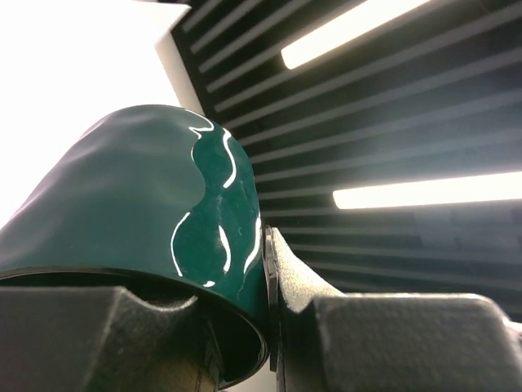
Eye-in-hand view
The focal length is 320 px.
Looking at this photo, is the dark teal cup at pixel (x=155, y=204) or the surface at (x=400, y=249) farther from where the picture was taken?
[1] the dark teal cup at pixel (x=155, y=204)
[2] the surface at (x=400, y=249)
2
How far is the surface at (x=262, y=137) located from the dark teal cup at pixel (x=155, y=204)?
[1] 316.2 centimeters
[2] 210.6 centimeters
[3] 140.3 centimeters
1
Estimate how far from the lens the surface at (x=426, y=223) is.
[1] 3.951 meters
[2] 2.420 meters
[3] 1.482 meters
2
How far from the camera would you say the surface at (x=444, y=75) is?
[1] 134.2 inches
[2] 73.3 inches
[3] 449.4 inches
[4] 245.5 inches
2
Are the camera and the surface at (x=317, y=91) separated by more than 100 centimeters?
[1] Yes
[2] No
1
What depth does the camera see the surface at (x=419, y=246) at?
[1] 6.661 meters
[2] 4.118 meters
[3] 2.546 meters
3
